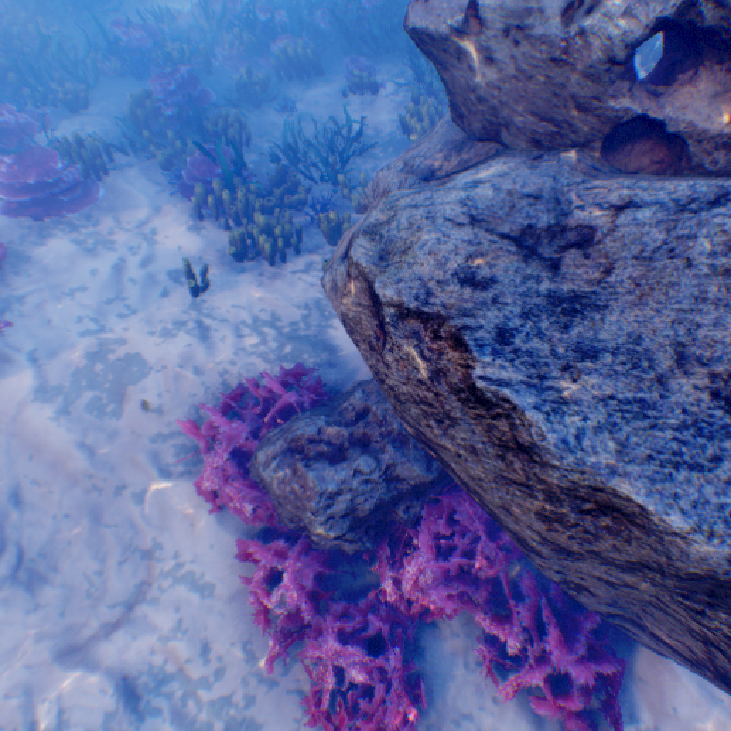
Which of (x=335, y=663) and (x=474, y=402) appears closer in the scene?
(x=474, y=402)

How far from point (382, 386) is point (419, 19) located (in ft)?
11.9

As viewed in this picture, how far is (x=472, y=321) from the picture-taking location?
3.17 m

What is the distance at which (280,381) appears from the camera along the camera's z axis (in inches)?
257

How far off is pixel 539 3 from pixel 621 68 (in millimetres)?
885

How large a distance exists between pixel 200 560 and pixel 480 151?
5.73m

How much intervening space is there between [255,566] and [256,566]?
0.02 meters

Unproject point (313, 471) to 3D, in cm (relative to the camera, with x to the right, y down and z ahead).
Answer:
(-50, 105, 460)

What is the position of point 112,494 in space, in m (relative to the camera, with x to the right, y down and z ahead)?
(-3.26, 1.66, 6.14)

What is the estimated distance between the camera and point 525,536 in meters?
3.67

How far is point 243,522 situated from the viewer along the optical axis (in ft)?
19.3

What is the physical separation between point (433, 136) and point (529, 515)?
4430 mm

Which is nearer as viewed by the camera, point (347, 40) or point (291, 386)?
point (291, 386)

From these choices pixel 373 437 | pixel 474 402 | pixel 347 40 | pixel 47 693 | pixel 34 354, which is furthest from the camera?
pixel 347 40

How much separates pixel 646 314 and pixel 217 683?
5.63 meters

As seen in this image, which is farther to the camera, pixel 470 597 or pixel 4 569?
pixel 4 569

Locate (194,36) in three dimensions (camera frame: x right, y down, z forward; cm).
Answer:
(-497, -966, 1317)

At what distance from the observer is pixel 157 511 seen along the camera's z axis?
19.8 ft

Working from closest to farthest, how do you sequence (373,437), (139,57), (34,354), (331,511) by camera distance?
(331,511) → (373,437) → (34,354) → (139,57)

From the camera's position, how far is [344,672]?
4.66 metres

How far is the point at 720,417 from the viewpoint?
2.73 meters

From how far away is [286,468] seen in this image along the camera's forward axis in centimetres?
492

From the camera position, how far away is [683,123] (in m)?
3.37
